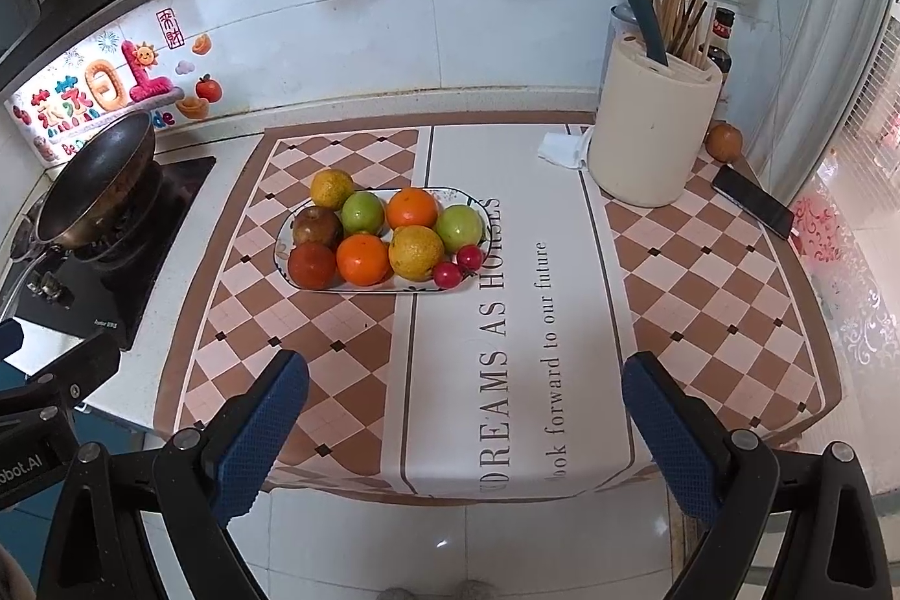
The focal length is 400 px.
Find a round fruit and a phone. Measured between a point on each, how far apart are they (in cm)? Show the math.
Round fruit: pixel (363, 265), depth ≈ 42.8 cm
Phone: pixel (734, 186), depth ≈ 53.3 cm
Difference across the image ≈ 55.7 cm
Depth difference = 53.3 - 42.8 = 10.5 cm
Distance = √(difference across the image² + depth difference²) = √(55.7² + 10.5²) = 56.7 cm
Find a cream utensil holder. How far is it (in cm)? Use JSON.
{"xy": [655, 110], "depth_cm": 41.0}
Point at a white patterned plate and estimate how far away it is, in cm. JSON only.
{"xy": [392, 286], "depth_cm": 45.1}
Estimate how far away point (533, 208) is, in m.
0.531
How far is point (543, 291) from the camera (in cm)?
45.4
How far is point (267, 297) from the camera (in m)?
0.463
